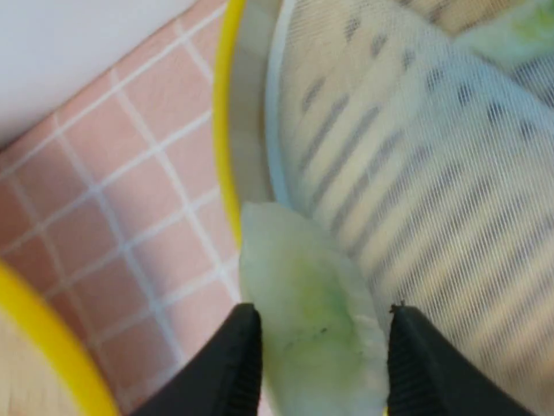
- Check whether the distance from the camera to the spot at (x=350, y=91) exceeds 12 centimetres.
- Yes.
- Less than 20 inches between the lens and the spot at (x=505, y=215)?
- Yes.
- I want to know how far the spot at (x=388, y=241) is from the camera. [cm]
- 21.5 centimetres.
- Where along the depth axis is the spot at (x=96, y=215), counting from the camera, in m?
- 0.306 metres.
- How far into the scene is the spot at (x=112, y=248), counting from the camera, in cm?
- 30.3 centimetres.
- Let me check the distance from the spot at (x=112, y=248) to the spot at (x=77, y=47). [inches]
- 4.3 inches.
